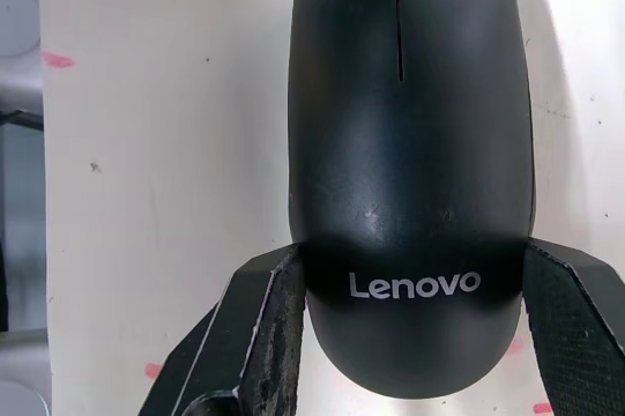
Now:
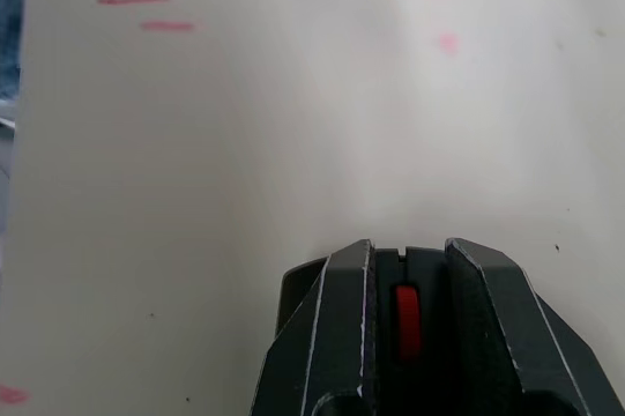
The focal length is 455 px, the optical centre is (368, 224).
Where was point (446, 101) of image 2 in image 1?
out of view
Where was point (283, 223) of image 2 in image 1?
out of view
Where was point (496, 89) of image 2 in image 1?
out of view
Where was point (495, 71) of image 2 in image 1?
out of view
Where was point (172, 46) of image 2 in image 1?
out of view
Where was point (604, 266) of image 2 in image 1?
out of view
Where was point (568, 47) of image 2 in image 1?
out of view
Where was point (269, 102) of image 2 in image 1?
out of view
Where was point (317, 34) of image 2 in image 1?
out of view
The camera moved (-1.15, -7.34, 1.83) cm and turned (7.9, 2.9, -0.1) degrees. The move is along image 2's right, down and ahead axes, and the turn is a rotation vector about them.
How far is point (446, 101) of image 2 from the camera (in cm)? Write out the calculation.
Match in image 1: out of view, so can't triangulate
Depth by eye ≈ 12.9 cm
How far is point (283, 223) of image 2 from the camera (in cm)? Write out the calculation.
Match in image 1: out of view, so can't triangulate
Depth by eye ≈ 11.7 cm
